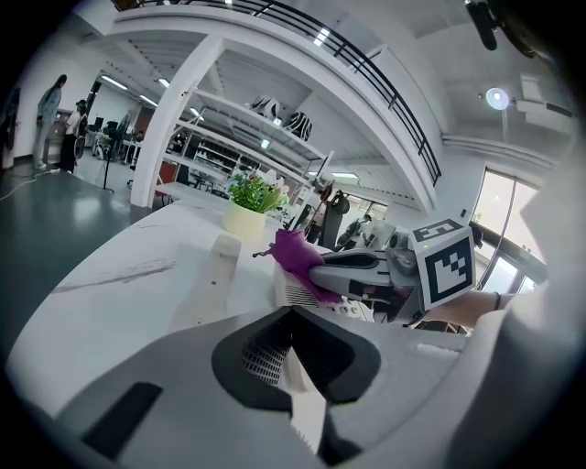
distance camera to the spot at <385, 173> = 279.4cm.
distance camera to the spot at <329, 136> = 265.4cm.
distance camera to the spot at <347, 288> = 14.8cm.
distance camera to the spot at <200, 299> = 13.2cm.
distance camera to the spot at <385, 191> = 371.1cm.
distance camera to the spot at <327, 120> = 212.9cm.
